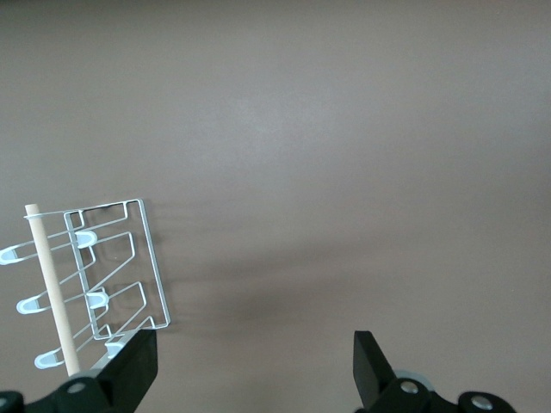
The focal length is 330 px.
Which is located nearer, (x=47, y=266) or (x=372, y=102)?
(x=47, y=266)

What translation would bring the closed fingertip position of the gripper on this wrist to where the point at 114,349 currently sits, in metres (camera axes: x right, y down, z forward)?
(-0.203, 0.119, 0.266)

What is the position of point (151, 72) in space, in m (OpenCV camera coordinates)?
(-0.207, -0.226, 0.544)

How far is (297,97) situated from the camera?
0.549 meters

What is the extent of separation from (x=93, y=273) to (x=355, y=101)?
53.5 centimetres

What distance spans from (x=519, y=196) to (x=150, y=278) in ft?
2.142

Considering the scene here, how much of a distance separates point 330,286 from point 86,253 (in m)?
0.425

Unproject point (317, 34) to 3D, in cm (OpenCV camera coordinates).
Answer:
(6.4, -28.6, 54.0)

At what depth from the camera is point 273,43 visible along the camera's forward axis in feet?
1.774

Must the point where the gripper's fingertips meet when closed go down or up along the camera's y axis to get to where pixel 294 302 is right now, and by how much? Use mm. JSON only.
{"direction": "down", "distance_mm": 99}

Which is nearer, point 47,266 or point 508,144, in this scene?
point 47,266

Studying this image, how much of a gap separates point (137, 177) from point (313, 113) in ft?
1.033

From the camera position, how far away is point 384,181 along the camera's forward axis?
1.851 feet

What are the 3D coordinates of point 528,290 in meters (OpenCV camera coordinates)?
(0.442, 0.142, 0.585)

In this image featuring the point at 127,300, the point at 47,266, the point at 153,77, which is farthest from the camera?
the point at 127,300

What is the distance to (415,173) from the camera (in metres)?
0.563

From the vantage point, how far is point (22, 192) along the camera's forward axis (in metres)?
0.562

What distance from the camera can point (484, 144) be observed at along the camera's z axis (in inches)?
22.02

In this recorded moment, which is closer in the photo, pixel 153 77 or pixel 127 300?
pixel 153 77

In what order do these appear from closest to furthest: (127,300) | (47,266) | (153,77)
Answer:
(47,266), (153,77), (127,300)

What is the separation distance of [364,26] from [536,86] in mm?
304

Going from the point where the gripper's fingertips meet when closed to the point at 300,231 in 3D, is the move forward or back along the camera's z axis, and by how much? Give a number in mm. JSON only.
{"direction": "forward", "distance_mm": 407}

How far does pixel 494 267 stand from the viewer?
580mm

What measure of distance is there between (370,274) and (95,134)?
52.3cm

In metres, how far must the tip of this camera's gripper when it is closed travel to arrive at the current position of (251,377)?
0.495

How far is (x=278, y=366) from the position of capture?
595 mm

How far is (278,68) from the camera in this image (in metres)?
0.545
